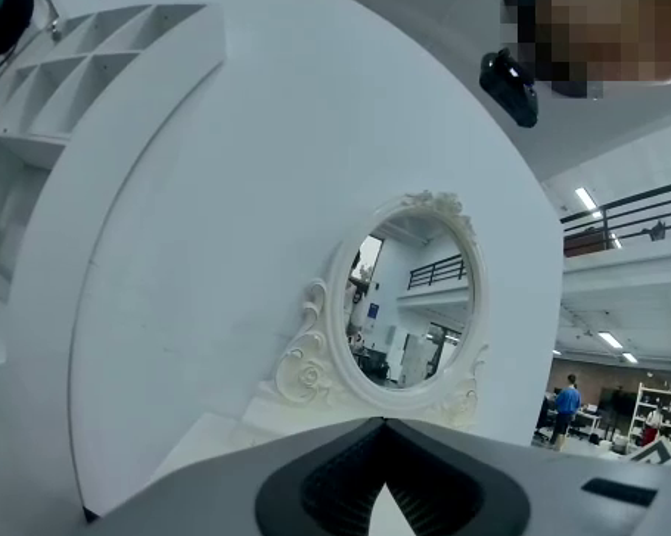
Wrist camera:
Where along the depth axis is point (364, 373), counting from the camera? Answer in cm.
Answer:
56.7cm
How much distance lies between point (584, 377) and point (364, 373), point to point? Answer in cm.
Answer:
706.4cm
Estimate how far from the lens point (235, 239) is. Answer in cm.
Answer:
60.2cm
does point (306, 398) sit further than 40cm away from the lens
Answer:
Yes
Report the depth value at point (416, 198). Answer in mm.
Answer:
659mm
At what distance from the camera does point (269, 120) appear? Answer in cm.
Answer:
69.0cm
